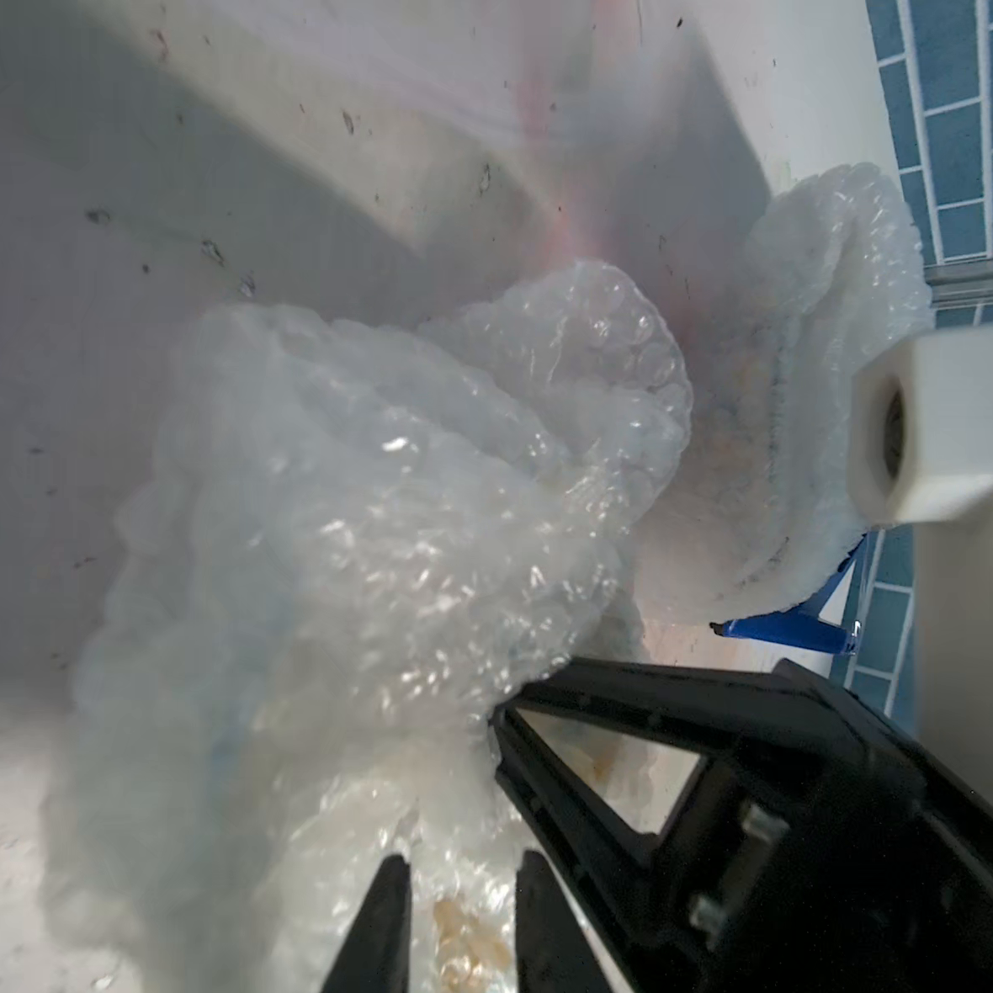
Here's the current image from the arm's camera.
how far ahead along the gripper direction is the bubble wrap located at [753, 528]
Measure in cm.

13.3

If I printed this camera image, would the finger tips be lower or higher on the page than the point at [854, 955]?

higher

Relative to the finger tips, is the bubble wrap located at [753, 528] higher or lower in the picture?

higher

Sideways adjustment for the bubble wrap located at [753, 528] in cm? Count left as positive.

-11.1

